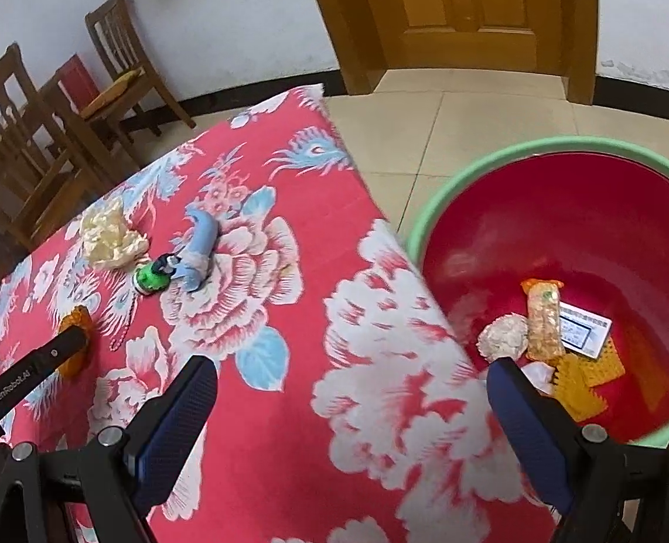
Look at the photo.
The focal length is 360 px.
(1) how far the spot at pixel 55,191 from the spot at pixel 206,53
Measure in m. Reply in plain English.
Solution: That's roughly 0.964m.
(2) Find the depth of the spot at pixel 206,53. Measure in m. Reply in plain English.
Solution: About 1.416m.
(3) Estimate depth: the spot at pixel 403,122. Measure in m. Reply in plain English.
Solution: It's about 1.185m away.
